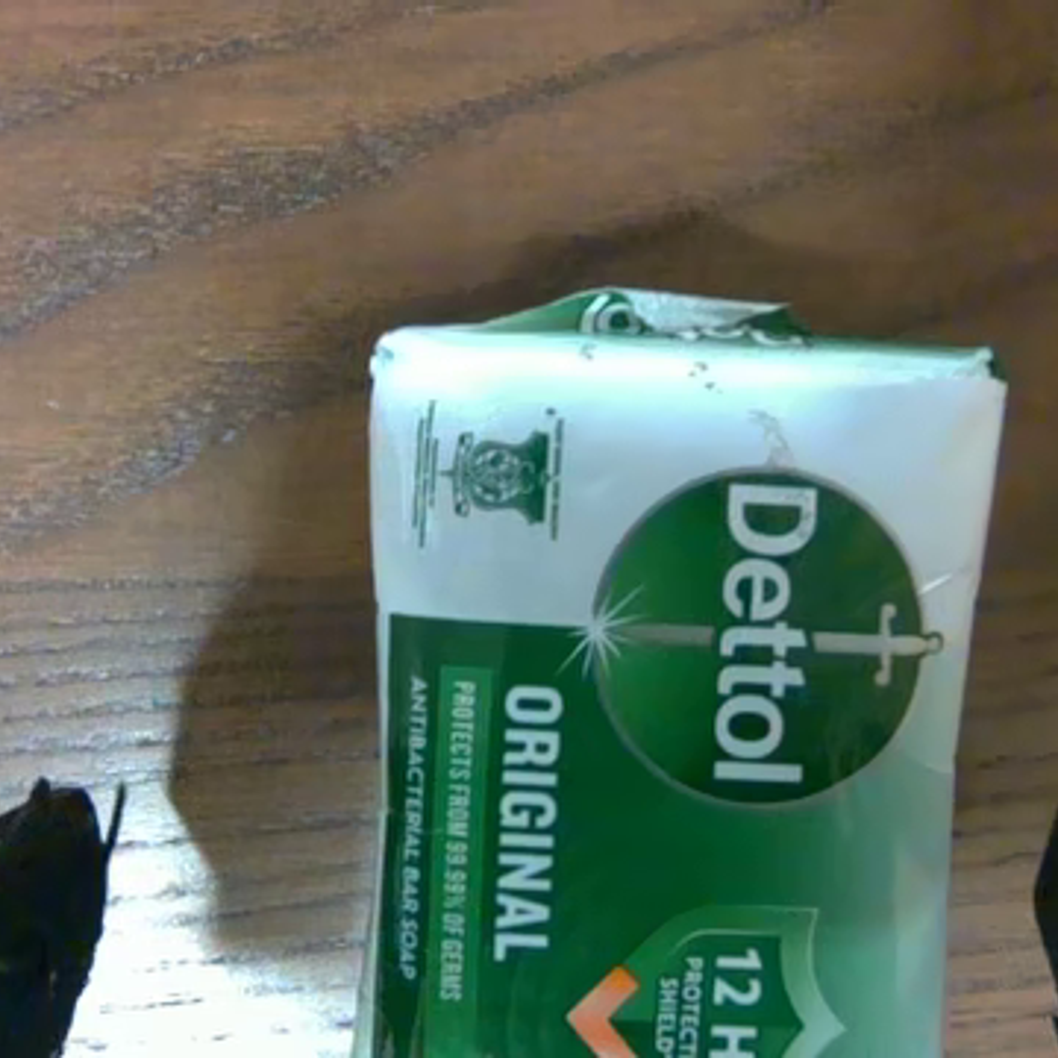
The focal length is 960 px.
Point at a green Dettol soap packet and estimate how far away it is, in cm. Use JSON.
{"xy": [683, 677], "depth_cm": 7.7}
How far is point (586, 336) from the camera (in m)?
0.08
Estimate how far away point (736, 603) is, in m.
0.08
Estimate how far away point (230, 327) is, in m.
0.11
